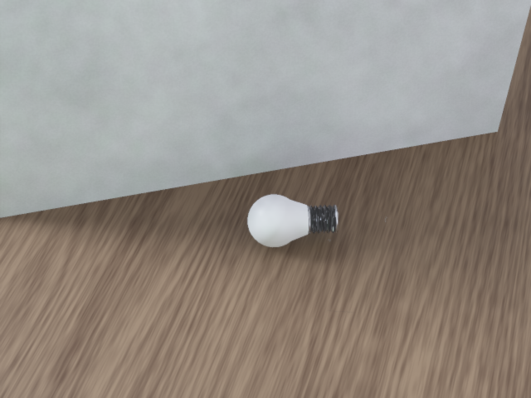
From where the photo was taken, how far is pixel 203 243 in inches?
16.00

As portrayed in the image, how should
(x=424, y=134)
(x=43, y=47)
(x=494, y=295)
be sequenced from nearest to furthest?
(x=43, y=47), (x=494, y=295), (x=424, y=134)

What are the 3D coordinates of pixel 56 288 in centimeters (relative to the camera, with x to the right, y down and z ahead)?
(-8.2, 3.5, 38.9)

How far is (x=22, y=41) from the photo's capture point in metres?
0.354

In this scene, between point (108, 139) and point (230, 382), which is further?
point (108, 139)

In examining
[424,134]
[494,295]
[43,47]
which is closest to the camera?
[43,47]

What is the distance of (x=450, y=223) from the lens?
1.369 feet

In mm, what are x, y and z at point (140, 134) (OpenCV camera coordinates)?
(-50, -26, 401)

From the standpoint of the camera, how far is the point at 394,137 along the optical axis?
44.2cm

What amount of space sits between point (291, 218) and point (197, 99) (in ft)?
0.197

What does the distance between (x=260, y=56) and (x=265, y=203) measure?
0.189ft

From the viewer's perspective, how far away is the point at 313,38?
0.389 meters

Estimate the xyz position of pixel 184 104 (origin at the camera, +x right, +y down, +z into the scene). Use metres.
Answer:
(-0.032, -0.037, 0.396)

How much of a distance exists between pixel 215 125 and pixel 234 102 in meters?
0.014

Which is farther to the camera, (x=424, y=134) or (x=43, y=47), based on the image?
(x=424, y=134)

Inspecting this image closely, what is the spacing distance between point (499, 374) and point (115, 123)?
0.176 meters

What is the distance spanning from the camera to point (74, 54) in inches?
14.34

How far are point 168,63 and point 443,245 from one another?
0.134 metres

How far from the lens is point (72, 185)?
411 mm

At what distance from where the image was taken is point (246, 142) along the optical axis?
0.420 m

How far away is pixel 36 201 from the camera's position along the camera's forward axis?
412 mm

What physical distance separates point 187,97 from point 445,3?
0.109 meters
